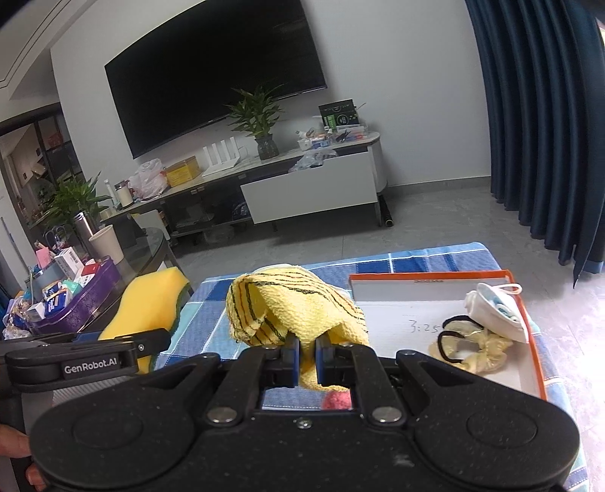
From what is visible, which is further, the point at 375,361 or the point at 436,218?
the point at 436,218

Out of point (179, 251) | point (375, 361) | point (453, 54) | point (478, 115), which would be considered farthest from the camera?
point (179, 251)

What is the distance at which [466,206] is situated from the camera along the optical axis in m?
1.297

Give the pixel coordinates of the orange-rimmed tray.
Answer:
[529, 322]

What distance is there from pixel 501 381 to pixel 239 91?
1446mm

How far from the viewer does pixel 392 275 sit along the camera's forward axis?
0.357 metres

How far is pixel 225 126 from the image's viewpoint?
1444 mm

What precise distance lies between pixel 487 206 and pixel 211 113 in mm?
1583

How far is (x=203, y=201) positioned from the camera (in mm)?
1432

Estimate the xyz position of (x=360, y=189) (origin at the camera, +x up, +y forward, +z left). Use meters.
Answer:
(0.313, 1.149, -0.239)

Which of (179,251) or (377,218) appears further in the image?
(179,251)

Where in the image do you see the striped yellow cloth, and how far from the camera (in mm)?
(291, 310), 119 mm

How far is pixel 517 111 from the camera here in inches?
33.48

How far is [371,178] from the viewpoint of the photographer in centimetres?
111.0

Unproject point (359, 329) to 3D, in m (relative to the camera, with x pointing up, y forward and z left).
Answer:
(-0.031, 0.130, -0.026)

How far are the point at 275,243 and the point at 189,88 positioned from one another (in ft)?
3.424

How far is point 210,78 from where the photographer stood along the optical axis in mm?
1251

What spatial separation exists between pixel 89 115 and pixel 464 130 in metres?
2.591

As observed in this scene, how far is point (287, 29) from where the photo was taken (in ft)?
3.510
